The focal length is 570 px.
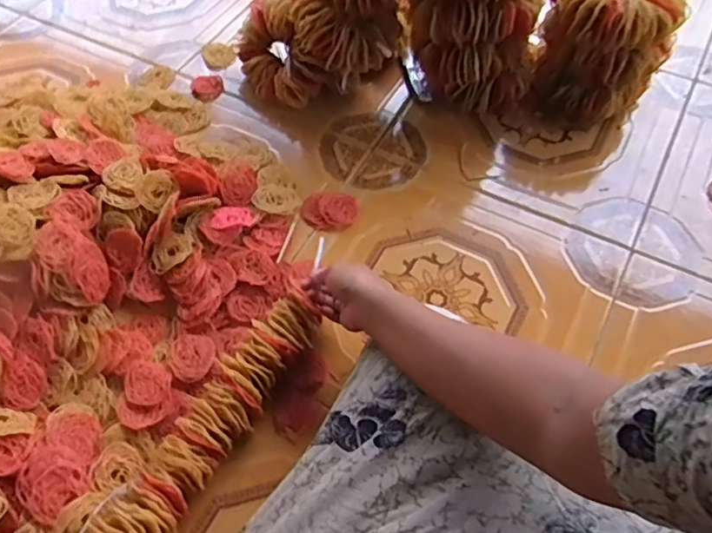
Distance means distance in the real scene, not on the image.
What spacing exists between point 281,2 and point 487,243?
50.5 centimetres

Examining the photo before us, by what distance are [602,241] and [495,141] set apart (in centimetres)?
24.6

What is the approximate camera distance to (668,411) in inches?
13.52

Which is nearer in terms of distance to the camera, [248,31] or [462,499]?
[462,499]

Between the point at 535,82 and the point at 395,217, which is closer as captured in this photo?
the point at 395,217

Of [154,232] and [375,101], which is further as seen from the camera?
[375,101]

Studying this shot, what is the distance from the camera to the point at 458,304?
0.760 m

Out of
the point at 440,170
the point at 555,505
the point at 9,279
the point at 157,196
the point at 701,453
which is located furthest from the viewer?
the point at 440,170

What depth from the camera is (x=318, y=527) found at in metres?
0.501

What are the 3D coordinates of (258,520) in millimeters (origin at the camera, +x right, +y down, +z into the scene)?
(-88, 230, 512)

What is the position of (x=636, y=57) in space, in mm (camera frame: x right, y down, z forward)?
(397, -297, 846)

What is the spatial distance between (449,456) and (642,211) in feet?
1.696

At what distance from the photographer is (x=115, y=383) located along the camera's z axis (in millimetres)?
684

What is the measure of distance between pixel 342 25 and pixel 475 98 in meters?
0.239

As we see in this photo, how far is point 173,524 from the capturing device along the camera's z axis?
22.07 inches

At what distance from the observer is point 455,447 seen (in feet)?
1.720

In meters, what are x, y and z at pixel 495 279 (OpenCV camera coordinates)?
(0.184, 0.018, 0.780)

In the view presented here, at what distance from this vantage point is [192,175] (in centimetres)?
77.8

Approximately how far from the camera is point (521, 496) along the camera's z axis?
0.502 m

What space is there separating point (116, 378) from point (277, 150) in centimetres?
43.3

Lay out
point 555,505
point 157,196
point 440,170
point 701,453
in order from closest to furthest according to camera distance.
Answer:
point 701,453 → point 555,505 → point 157,196 → point 440,170

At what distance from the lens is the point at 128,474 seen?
2.027ft

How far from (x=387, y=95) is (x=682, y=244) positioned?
1.741 feet
